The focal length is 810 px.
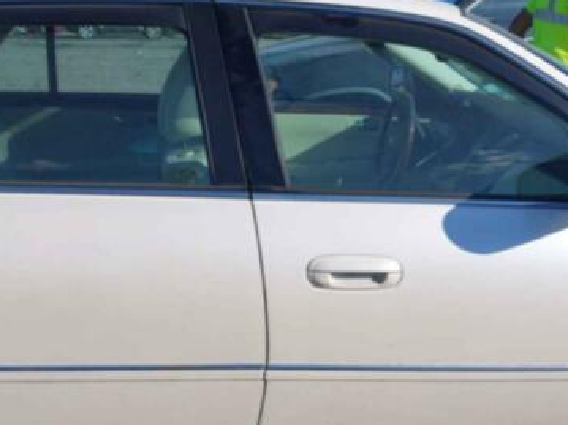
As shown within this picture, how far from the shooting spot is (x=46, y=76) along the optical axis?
294 centimetres

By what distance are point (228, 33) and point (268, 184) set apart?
1.50 feet

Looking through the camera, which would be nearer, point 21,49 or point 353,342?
point 353,342

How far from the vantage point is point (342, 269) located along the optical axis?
7.16 feet

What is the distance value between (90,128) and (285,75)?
2.23 ft

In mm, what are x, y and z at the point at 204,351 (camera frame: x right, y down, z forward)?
(-215, 378, 2184)

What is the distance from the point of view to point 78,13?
2358mm

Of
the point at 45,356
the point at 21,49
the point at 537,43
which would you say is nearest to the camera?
the point at 45,356

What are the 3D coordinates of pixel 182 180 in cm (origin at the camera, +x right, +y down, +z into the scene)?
(-28, -9, 227)

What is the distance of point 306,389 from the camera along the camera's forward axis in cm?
225

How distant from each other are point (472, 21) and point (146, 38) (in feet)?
3.20

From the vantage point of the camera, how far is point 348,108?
116 inches

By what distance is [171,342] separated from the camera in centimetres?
217

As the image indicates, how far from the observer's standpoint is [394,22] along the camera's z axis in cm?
243

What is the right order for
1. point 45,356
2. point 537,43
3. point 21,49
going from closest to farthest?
1. point 45,356
2. point 21,49
3. point 537,43

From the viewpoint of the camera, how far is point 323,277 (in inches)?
85.8

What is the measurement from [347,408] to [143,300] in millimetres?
656

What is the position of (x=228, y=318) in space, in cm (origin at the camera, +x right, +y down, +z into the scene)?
(-15, 28, 217)

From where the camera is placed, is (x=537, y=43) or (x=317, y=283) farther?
(x=537, y=43)

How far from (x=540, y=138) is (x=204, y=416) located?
4.19ft

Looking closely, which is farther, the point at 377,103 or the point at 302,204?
the point at 377,103

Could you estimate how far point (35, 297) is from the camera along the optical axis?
2114 mm

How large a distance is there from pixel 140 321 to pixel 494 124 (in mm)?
1238
